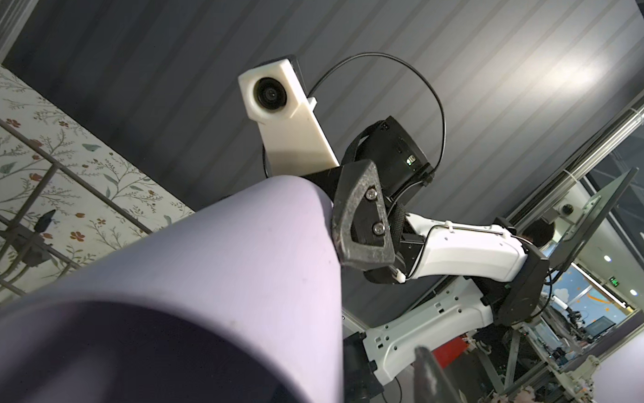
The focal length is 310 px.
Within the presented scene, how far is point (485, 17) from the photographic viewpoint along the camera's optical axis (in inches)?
22.58

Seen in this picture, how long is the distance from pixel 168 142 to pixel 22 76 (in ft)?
0.874

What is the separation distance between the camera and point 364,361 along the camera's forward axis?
18.28 inches

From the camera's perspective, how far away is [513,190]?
2.327 feet

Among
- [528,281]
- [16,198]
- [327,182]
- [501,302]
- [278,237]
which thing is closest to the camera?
[278,237]

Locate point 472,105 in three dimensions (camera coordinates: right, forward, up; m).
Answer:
(0.331, 0.638, 0.196)

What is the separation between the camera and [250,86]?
0.205m

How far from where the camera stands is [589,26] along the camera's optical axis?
569mm

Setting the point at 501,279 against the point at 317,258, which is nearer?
the point at 317,258

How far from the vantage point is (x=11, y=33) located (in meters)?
0.625

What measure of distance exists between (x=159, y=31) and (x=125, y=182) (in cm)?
26.7

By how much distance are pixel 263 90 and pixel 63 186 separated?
1.518ft

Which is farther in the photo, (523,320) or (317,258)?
(523,320)

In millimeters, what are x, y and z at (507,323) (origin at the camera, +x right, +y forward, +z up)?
(273, 432, -168)

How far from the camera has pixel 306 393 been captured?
2.65 inches

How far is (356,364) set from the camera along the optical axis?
1.527ft

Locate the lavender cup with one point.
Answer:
(186, 276)

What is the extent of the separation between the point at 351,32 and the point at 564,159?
57.2 centimetres
